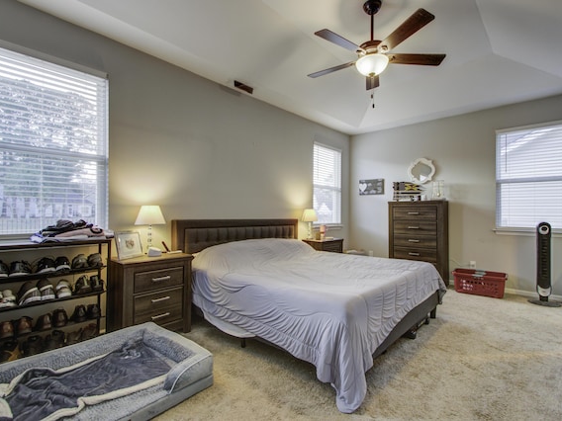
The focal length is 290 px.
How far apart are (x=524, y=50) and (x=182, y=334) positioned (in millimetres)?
5046

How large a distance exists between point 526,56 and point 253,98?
11.7 feet

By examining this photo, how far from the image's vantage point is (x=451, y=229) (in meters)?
4.93

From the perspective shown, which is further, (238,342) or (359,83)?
(359,83)

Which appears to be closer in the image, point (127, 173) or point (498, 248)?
point (127, 173)

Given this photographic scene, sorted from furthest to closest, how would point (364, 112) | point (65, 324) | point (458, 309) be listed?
point (364, 112) > point (458, 309) > point (65, 324)

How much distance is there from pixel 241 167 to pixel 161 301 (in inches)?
83.9

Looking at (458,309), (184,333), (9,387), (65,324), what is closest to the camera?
(9,387)

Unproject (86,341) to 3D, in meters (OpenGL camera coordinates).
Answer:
(-1.51, -1.02, -2.34)

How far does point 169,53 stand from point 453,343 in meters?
4.20

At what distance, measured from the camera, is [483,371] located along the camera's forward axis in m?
2.24

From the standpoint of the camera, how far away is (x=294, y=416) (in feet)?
5.85

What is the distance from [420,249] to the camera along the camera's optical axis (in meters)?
4.83

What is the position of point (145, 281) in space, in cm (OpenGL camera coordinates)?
(-126, -66, -278)

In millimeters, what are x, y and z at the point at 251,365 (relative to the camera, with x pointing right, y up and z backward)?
(-236, -1273, -2394)

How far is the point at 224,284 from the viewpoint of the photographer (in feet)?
9.24

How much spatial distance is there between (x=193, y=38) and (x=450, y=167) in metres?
4.45

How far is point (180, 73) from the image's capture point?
3.58m

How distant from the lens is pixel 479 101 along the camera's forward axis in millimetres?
4298

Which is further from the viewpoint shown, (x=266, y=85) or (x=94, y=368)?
(x=266, y=85)

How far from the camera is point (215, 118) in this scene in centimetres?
393

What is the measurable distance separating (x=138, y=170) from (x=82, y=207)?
64 centimetres

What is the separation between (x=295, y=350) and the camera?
212 cm
